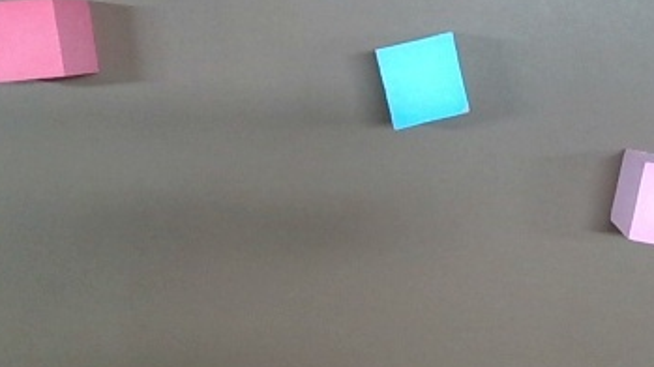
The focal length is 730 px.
- If a tool must reach the light blue block at [420, 68] from the side facing the pink block at [30, 38], is that left or right, from the camera's view?
= left
- If the gripper were lined up over the light blue block at [420, 68] but meant to reach the pink block at [30, 38], which way should it shift in the image, left or right?
= left
